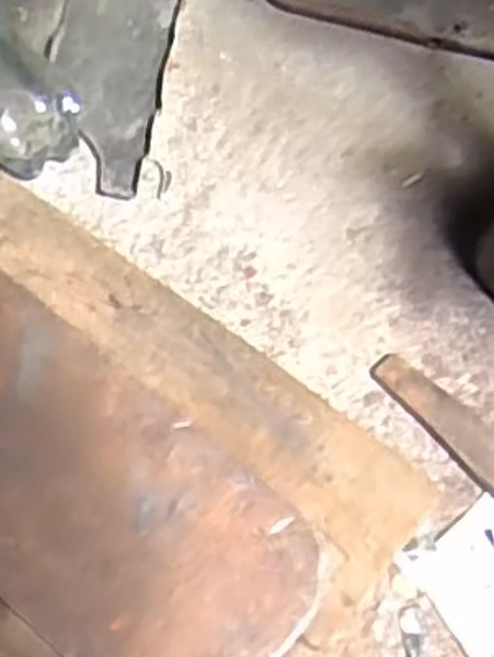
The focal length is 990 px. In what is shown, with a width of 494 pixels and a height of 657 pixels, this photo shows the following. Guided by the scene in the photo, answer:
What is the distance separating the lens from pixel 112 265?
78.5cm

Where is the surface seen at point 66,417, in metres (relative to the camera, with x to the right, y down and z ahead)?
(-0.089, 0.044, 0.481)

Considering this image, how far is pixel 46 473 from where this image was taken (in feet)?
1.529

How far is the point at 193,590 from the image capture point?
443 millimetres

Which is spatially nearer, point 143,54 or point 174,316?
point 174,316

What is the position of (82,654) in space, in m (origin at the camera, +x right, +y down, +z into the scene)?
(-0.072, 0.144, 0.425)

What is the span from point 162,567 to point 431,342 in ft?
1.403

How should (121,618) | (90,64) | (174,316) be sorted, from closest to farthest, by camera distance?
1. (121,618)
2. (174,316)
3. (90,64)

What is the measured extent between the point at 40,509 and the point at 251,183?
0.489 meters

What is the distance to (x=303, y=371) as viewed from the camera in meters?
0.794

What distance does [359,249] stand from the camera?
0.862 metres

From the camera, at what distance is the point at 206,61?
0.949 m

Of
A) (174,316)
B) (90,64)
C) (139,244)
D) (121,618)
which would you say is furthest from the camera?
(90,64)

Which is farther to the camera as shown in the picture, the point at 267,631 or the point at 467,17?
the point at 467,17

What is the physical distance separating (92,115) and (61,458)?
501 mm

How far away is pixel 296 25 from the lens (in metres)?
0.991

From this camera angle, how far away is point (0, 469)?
46.5 cm

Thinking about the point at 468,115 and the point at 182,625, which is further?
the point at 468,115

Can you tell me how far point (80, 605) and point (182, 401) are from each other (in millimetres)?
304

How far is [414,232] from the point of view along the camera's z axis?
2.873 ft

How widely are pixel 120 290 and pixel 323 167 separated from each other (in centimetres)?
23.8

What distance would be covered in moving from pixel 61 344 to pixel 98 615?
14.1 centimetres

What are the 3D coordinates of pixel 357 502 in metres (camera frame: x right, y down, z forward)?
(0.078, 0.123, 0.696)
